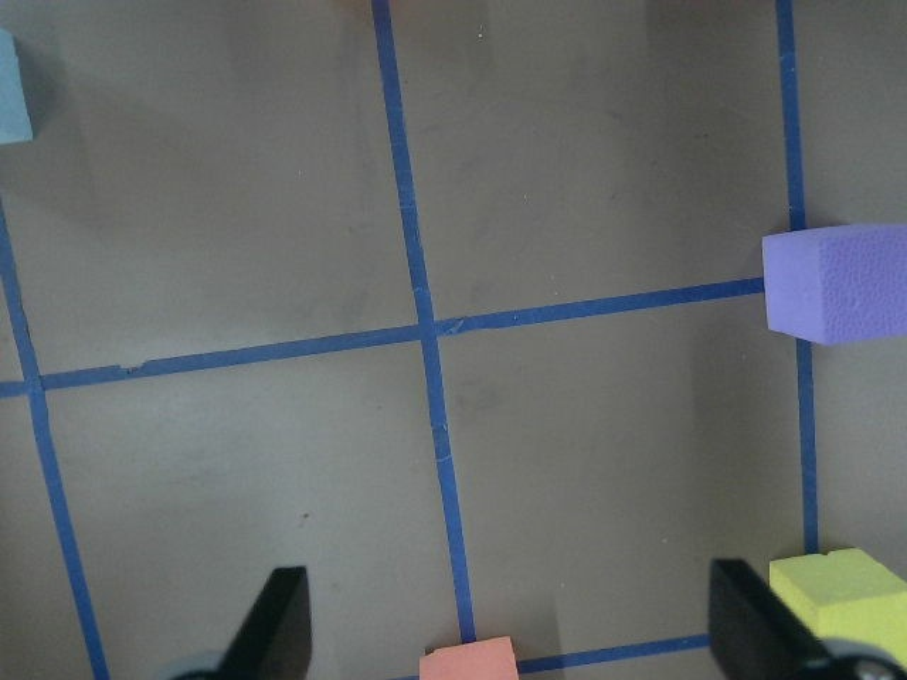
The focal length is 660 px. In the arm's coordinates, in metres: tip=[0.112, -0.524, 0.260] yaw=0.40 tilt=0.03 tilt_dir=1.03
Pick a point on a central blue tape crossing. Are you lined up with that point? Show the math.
Central blue tape crossing: at (407, 208)
Going straight down, the gripper lands at: (465, 394)
Error right in the picture: about -0.034 m
Error up in the picture: about 0.115 m
Picture right, in the arm's axes = (cos(yaw), sin(yaw)) = (cos(0.40), sin(0.40)) = (0.921, 0.389)
Picture up, in the arm's axes = (-sin(yaw), cos(yaw)) = (-0.389, 0.921)
Move = error right * picture right + error up * picture up = -0.034 * (0.921, 0.389) + 0.115 * (-0.389, 0.921) = (-0.076, 0.093) m
New position = tip + move = (0.112, -0.524) + (-0.076, 0.093) = (0.036, -0.431) m
Distance to move = sqrt((-0.076)^2 + 0.093^2) = 0.120 m
Lined up (within 0.02 m)? 0.120 >= 0.02, so no
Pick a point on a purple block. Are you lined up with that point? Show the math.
Purple block: at (836, 279)
Going straight down, the gripper lands at: (465, 394)
Error right in the picture: about 0.197 m
Error up in the picture: about 0.068 m
Picture right, in the arm's axes = (cos(yaw), sin(yaw)) = (cos(0.40), sin(0.40)) = (0.921, 0.389)
Picture up, in the arm's axes = (-sin(yaw), cos(yaw)) = (-0.389, 0.921)
Move = error right * picture right + error up * picture up = 0.197 * (0.921, 0.389) + 0.068 * (-0.389, 0.921) = (0.155, 0.139) m
New position = tip + move = (0.112, -0.524) + (0.155, 0.139) = (0.267, -0.385) m
Distance to move = sqrt(0.155^2 + 0.139^2) = 0.208 m
Lined up (within 0.02 m)? 0.208 >= 0.02, so no
